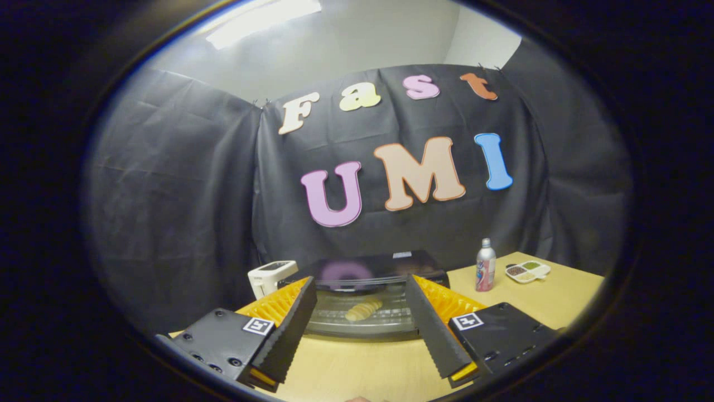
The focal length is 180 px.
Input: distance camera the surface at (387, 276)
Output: 31.3 cm
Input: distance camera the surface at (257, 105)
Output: 100.7 cm
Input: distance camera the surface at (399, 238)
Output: 74.8 cm
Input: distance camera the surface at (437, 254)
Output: 71.3 cm
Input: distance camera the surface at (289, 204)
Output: 87.8 cm
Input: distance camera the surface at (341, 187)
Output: 81.9 cm
